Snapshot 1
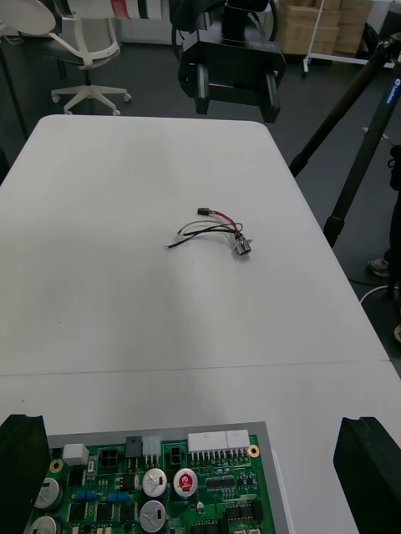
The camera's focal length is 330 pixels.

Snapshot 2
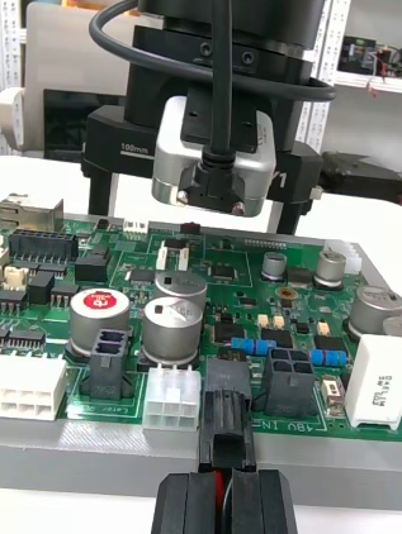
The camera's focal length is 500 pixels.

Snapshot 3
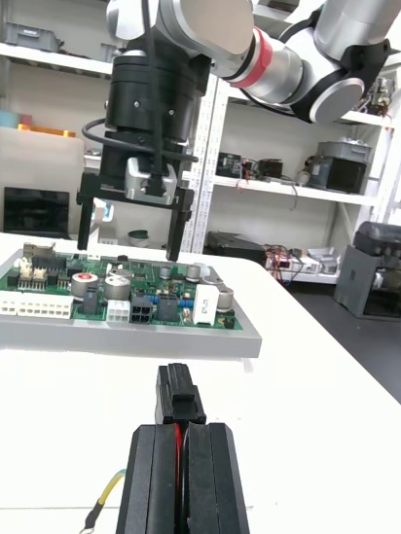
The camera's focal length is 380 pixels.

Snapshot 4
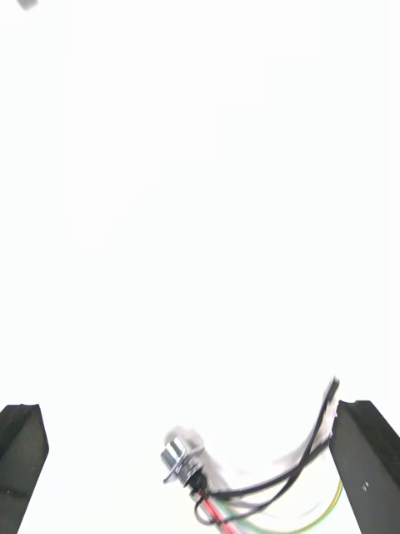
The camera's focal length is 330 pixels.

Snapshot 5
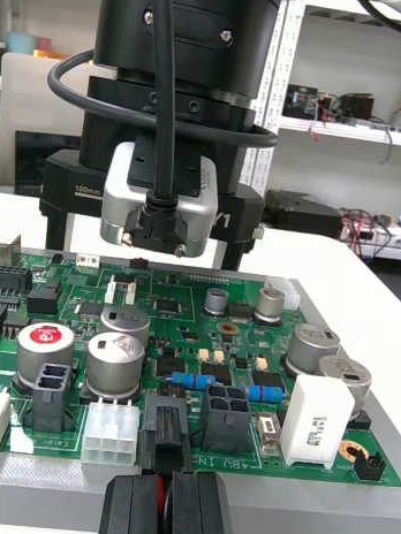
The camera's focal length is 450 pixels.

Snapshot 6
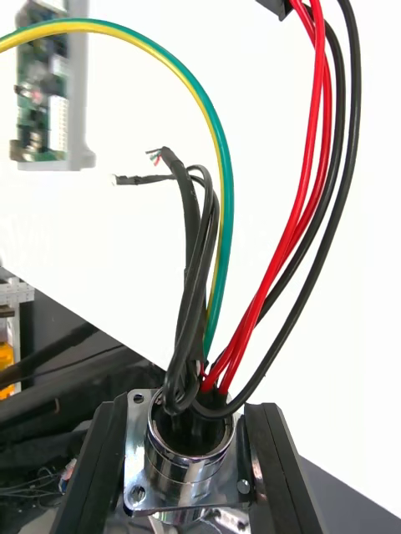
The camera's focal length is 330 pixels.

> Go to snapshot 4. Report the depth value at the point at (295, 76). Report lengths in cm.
Approximately 35.8 centimeters.
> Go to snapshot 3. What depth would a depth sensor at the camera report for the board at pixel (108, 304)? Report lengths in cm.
Approximately 25.0 centimeters.
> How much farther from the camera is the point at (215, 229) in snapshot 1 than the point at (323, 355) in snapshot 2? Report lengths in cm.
53.8 centimeters.
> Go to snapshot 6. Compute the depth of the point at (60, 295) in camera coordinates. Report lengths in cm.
Approximately 67.0 centimeters.
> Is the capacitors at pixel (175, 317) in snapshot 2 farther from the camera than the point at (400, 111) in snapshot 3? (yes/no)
No.
